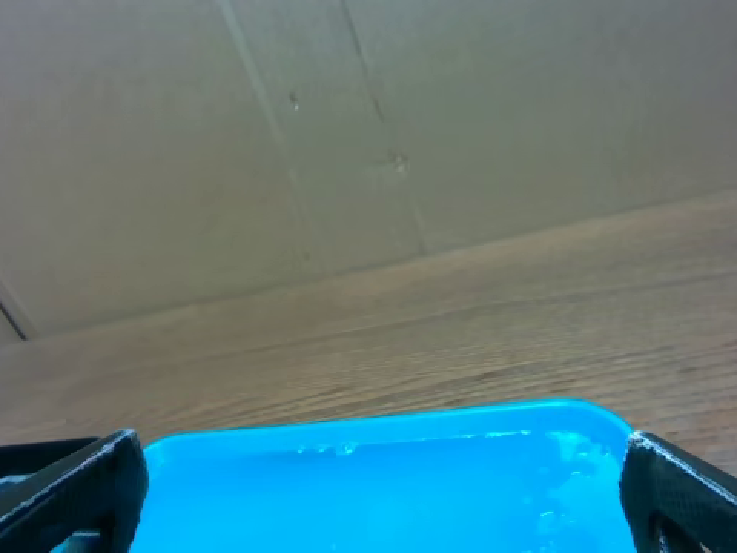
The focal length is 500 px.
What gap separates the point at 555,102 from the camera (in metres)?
0.529

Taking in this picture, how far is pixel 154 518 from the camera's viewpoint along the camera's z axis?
1.261ft

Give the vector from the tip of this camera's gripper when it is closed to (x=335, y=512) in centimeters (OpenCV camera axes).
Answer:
(-2.4, 11.9, 23.1)

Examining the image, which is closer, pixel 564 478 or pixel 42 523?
pixel 42 523

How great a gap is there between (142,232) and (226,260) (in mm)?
145

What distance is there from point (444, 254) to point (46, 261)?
0.699 meters

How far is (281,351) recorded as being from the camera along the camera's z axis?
558 millimetres

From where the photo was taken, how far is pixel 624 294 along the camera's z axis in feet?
1.387

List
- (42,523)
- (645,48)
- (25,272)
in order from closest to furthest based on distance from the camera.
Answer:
(42,523) < (645,48) < (25,272)

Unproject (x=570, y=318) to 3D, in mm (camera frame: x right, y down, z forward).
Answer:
(173, 36, 422)

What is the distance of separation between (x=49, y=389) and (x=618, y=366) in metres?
0.718

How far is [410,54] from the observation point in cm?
54.8

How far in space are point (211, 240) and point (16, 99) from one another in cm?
34.4

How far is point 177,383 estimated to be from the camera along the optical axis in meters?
0.575

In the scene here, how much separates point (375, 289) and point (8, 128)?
620mm

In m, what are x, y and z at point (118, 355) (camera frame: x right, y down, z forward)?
(-0.356, 0.113, 0.719)

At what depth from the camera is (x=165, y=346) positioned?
0.688 metres

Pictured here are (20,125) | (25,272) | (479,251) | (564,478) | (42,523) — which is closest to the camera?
(42,523)

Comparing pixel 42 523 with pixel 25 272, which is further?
pixel 25 272

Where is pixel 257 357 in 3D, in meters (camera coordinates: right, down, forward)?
(-0.125, 0.090, 0.564)

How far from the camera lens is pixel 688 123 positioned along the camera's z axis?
0.502m

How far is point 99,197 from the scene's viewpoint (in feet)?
2.527

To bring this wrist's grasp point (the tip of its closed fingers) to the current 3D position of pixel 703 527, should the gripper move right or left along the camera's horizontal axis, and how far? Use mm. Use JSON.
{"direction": "right", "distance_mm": 47}

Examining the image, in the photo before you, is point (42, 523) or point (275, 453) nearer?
point (42, 523)

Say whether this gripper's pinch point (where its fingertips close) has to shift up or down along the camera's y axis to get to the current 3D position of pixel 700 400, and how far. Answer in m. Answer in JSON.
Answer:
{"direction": "down", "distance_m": 0.042}

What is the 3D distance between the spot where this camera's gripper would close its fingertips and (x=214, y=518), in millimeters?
321

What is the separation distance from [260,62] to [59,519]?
608 mm
